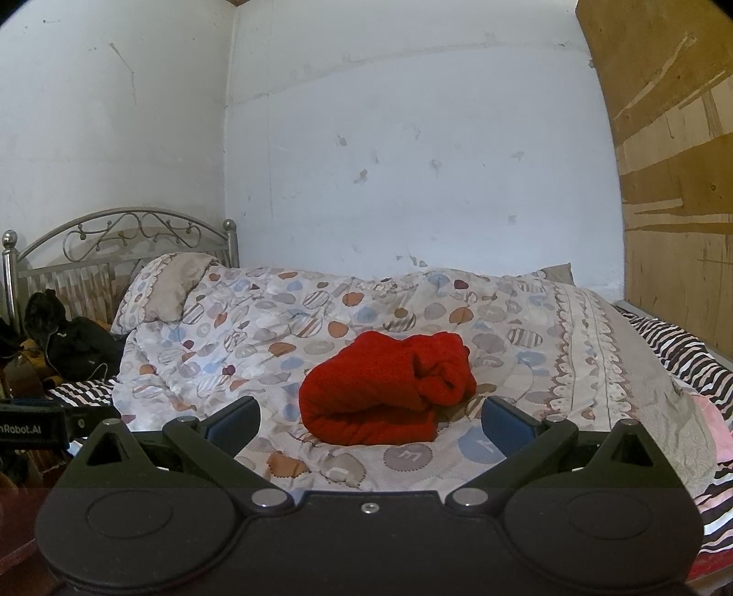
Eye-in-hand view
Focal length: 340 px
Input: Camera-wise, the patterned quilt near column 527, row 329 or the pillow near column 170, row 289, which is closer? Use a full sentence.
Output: The nearer to the camera, of the patterned quilt near column 527, row 329 and the pillow near column 170, row 289, is the patterned quilt.
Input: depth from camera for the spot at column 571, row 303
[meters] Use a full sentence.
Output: In camera coordinates, the spot at column 571, row 303 has a depth of 0.790 m.
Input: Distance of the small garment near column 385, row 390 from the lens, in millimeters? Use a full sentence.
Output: The small garment near column 385, row 390 appears at a camera distance of 400 mm.
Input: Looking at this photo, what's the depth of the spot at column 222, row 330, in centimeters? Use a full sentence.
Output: The spot at column 222, row 330 appears at a camera distance of 88.4 cm.
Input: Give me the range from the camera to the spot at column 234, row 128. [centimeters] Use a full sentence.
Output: Measured from the camera, the spot at column 234, row 128 is 197.7 cm away.
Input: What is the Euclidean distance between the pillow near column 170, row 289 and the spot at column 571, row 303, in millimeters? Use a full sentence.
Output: Taking depth into account, the pillow near column 170, row 289 and the spot at column 571, row 303 are 1216 mm apart.
